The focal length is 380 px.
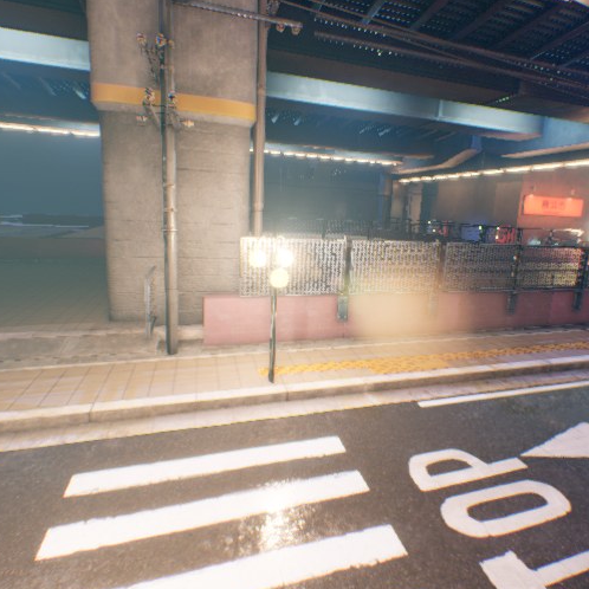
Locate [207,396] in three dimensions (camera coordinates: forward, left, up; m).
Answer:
(5.95, 1.29, -1.53)

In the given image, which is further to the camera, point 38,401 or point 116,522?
point 38,401

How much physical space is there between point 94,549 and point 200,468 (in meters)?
1.25

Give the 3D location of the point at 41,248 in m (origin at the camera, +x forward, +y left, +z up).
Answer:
(16.45, 10.31, 1.93)

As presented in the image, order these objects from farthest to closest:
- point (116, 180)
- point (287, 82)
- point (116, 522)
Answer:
point (287, 82), point (116, 180), point (116, 522)

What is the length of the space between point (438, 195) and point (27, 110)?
37227 mm

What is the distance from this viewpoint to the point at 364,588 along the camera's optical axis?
3.25 m

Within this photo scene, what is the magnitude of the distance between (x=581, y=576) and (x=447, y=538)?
3.74 ft

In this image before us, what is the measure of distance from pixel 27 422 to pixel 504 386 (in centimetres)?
757

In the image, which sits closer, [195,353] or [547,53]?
[195,353]

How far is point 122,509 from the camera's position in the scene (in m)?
4.12

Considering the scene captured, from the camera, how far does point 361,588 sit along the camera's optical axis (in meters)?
3.25

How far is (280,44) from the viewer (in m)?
12.0

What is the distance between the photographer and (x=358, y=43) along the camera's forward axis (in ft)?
39.8

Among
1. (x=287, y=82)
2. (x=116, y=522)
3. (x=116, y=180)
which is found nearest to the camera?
(x=116, y=522)

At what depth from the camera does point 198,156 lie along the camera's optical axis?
331 inches

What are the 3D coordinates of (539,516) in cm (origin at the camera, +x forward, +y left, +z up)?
(395, -263, -236)

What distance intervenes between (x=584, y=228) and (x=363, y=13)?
3267 cm

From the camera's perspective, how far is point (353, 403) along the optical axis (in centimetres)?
618

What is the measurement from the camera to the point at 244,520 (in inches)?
155

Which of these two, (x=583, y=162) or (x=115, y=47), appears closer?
(x=115, y=47)

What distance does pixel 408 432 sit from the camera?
544 cm

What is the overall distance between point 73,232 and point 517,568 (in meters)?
21.1
